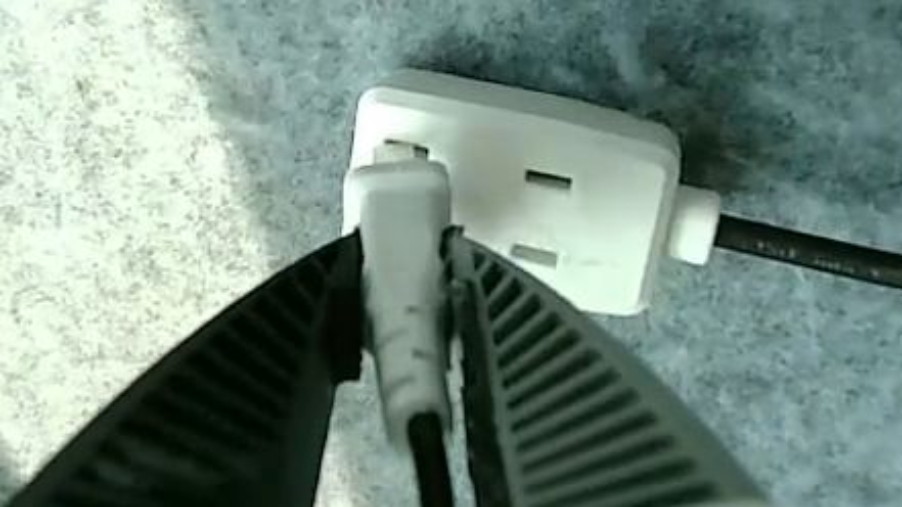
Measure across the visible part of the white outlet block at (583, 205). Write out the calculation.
True size ≈ 6.0 cm
Opposite edges: (351, 148), (711, 237)
Size in pixels = sqrt((711 - 351)^2 + (237 - 148)^2) = 371 px
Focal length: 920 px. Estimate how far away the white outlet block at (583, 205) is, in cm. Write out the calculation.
Depth = focal length * true size / size in pixels = 920 * 6.0 / 371 = 14.9 cm
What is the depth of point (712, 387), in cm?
16.4
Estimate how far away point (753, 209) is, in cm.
14.9
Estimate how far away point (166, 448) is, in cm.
8.8
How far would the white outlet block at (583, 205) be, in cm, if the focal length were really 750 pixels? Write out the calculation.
Depth = focal length * true size / size in pixels = 750 * 6.0 / 371 = 12.1 cm
